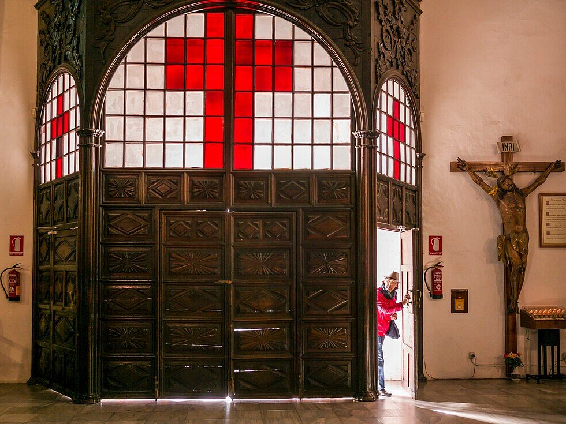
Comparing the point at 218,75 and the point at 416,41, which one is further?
the point at 416,41

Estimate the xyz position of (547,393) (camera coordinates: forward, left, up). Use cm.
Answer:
(829, -347, -239)

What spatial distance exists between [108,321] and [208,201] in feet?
6.26

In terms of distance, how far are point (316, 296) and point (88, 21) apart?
4.41 m

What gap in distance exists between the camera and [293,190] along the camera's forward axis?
7805mm

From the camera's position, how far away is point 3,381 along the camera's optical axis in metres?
8.66

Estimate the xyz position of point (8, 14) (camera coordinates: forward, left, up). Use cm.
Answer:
(898, 397, 286)

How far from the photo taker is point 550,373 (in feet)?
30.6

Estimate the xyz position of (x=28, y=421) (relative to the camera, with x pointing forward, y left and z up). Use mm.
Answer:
(6703, 2758, -2268)

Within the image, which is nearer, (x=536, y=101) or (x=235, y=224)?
(x=235, y=224)

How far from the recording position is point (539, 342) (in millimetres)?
9117

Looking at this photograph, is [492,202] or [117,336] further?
[492,202]

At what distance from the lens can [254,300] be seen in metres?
7.67

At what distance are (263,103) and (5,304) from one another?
463cm

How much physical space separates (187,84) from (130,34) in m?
0.92

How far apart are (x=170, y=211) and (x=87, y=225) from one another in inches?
39.7

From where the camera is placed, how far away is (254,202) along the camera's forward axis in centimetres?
776

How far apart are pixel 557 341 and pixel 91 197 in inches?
267

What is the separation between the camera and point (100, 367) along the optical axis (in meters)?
7.55

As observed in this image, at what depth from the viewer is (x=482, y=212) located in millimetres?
9470

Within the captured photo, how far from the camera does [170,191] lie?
25.3 feet
